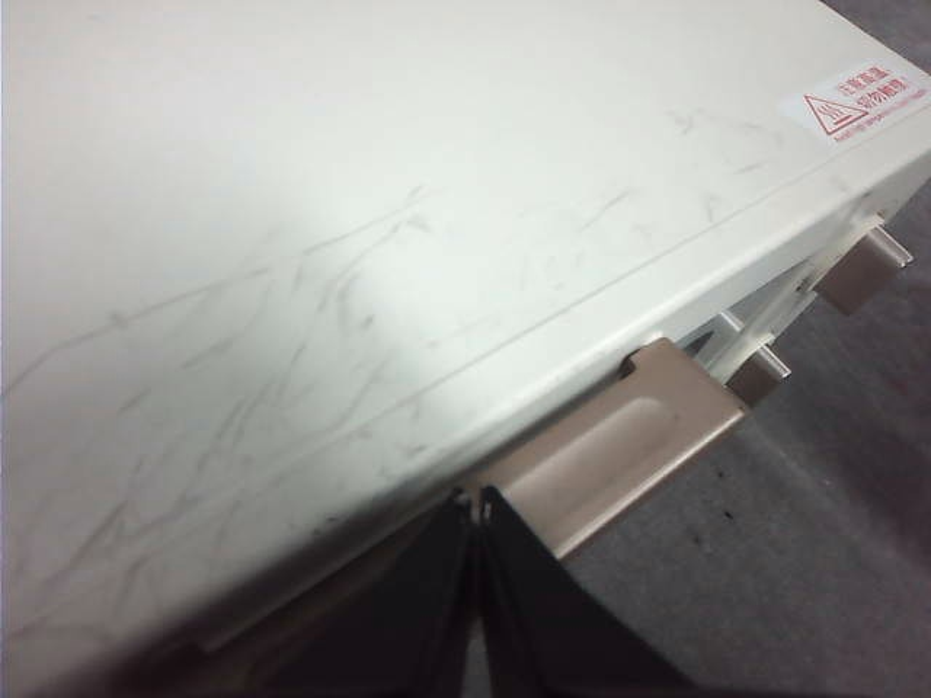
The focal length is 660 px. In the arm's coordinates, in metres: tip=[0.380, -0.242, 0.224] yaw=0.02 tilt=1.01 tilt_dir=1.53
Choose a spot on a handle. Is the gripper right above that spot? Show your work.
Handle: at (626, 452)
Where the gripper would land: (475, 483)
Error right in the image: about 0.033 m
Error up in the image: about 0.009 m
Image right, in the arm's axes = (cos(yaw), sin(yaw)) = (cos(0.02), sin(0.02)) = (1.000, 0.020)
Image up, in the arm's axes = (-sin(yaw), cos(yaw)) = (-0.020, 1.000)
Move = error right * image right + error up * image up = 0.033 * (1.000, 0.020) + 0.009 * (-0.020, 1.000) = (0.033, 0.010) m
Goal = tip + move = (0.380, -0.242) + (0.033, 0.010) = (0.413, -0.232) m
Distance to move = sqrt(0.033^2 + 0.010^2) = 0.034 m
Lined up (within 0.02 m)? 0.034 >= 0.02, so no
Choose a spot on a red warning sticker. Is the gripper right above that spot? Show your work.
Red warning sticker: at (858, 102)
Where the gripper would land: (475, 483)
Error right in the image: about 0.119 m
Error up in the image: about 0.126 m
Image right, in the arm's axes = (cos(yaw), sin(yaw)) = (cos(0.02), sin(0.02)) = (1.000, 0.020)
Image up, in the arm's axes = (-sin(yaw), cos(yaw)) = (-0.020, 1.000)
Move = error right * image right + error up * image up = 0.119 * (1.000, 0.020) + 0.126 * (-0.020, 1.000) = (0.116, 0.128) m
Goal = tip + move = (0.380, -0.242) + (0.116, 0.128) = (0.496, -0.114) m
Distance to move = sqrt(0.116^2 + 0.128^2) = 0.173 m
Lined up (within 0.02 m)? 0.173 >= 0.02, so no
